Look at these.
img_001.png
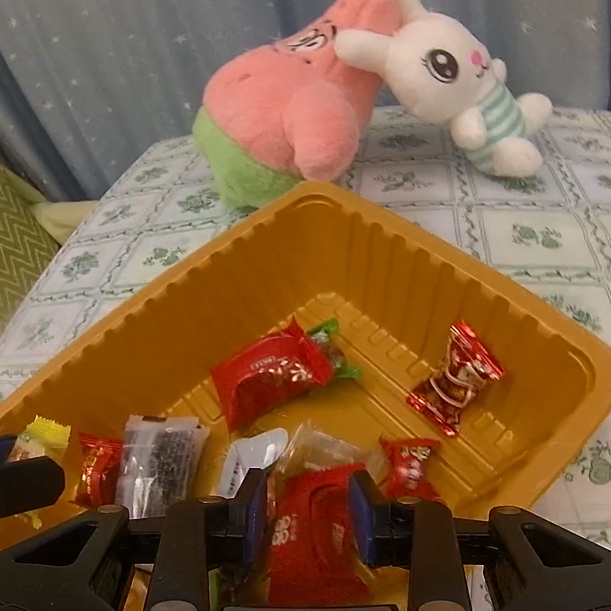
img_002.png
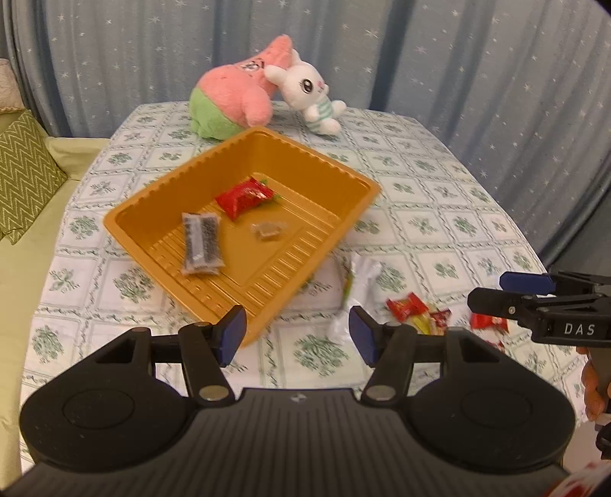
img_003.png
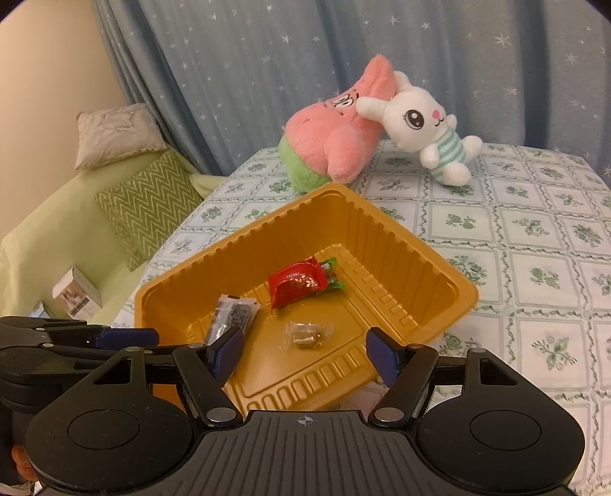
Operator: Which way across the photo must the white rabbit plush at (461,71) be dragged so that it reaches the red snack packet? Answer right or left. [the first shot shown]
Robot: left
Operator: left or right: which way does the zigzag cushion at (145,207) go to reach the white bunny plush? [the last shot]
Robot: right
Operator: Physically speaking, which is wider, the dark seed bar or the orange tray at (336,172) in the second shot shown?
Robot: the orange tray
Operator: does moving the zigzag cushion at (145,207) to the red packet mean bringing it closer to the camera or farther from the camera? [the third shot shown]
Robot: closer
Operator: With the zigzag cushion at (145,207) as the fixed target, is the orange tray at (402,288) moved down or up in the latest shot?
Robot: up
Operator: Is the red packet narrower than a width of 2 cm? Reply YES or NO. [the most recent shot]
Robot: NO
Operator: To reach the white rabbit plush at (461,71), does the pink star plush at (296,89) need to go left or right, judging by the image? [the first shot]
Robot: right
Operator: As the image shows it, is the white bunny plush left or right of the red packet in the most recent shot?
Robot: right
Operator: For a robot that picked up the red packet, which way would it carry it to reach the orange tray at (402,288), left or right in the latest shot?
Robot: right
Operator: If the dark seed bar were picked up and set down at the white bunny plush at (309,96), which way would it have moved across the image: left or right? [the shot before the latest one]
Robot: right
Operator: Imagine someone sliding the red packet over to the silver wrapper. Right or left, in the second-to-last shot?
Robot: right
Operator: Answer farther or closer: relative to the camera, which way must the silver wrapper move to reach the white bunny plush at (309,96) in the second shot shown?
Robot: farther
